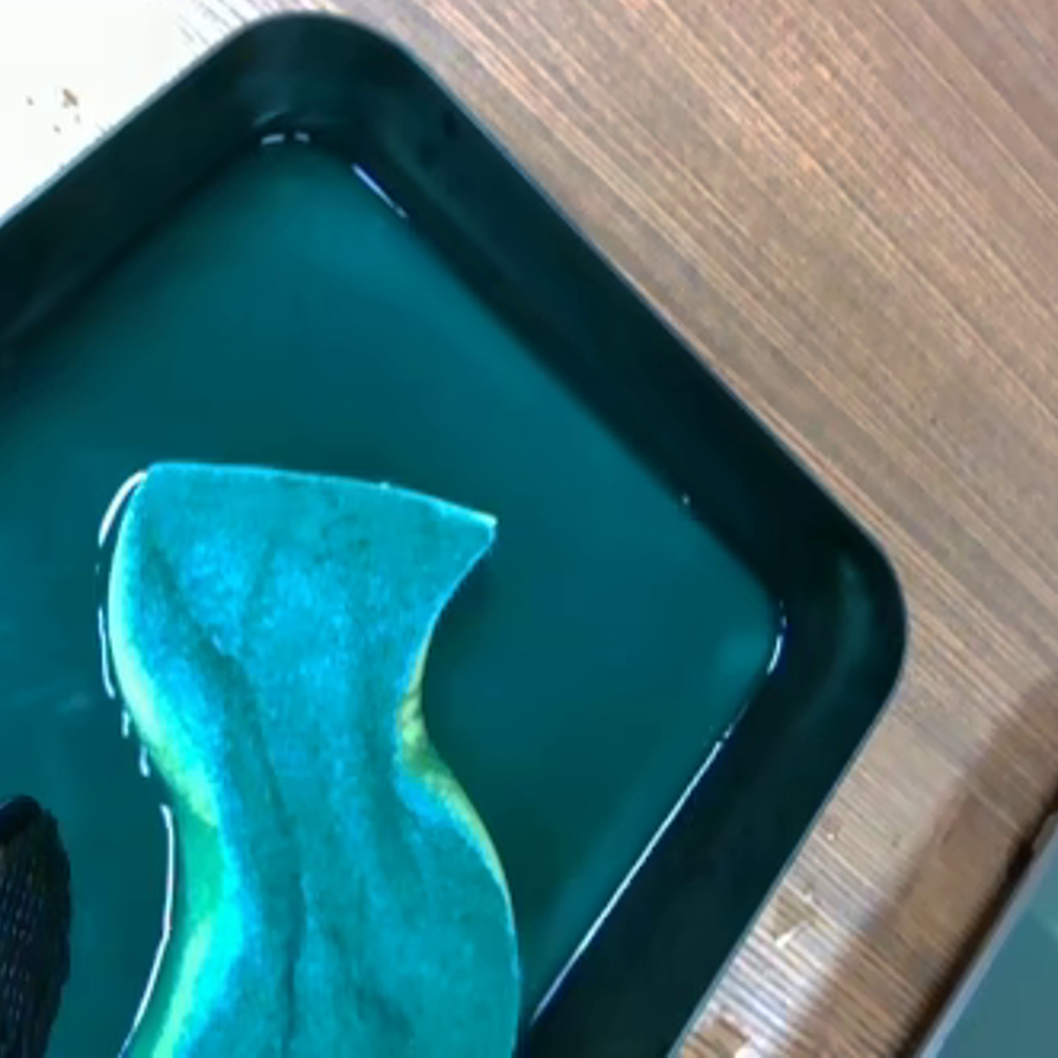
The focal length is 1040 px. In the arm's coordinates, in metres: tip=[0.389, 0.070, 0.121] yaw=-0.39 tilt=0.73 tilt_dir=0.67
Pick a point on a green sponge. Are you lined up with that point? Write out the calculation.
Green sponge: pixel (286, 576)
Going straight down, the gripper lands at: (351, 755)
Gap right in the image ≈ -0.013 m
Gap up in the image ≈ 0.031 m
Image right, in the arm's axes = (cos(yaw), sin(yaw)) = (cos(-0.39), sin(-0.39)) = (0.925, -0.380)
Image up, in the arm's axes = (-sin(yaw), cos(yaw)) = (0.380, 0.925)
Move = gap right · image right + gap up · image up = -0.013 · (0.925, -0.380) + 0.031 · (0.380, 0.925) = (0.000, 0.034) m
New position = tip + move = (0.389, 0.070) + (0.000, 0.034) = (0.389, 0.104) m
Distance to move = √(0.000² + 0.034²) = 0.034 m
Lined up (within 0.02 m)? 0.034 ≥ 0.02, so no
